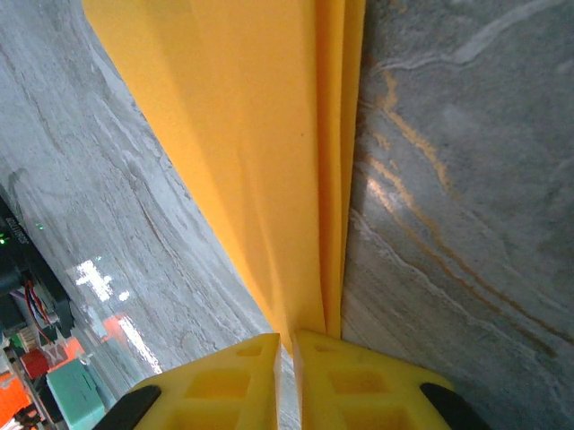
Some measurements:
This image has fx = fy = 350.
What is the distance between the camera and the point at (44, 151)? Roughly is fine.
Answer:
Looks like 8 in.
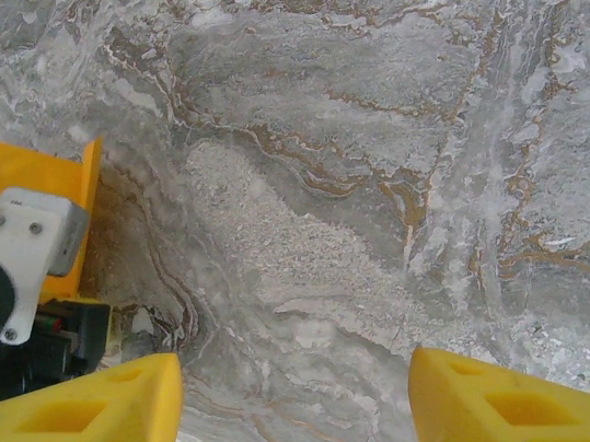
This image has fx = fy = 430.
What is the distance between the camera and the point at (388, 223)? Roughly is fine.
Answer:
Looks like 9 in.
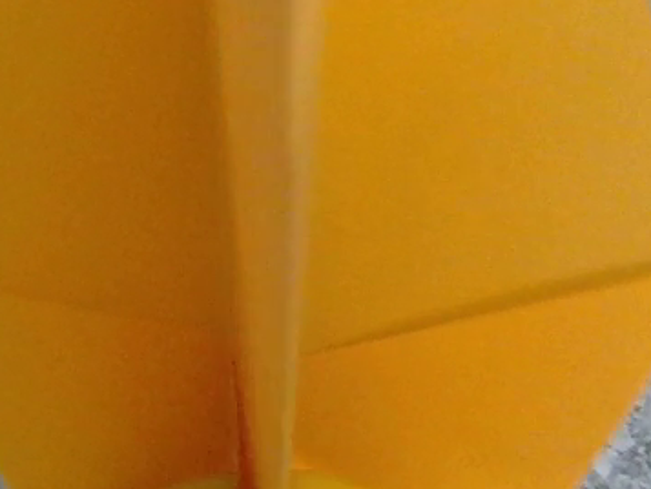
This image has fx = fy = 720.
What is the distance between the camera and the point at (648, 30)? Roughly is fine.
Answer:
Looks like 3 in.
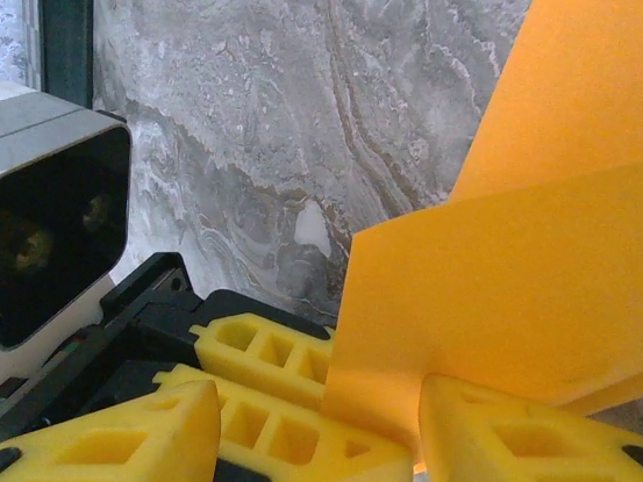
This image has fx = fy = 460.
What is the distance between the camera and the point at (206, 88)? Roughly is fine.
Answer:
Looks like 9 in.
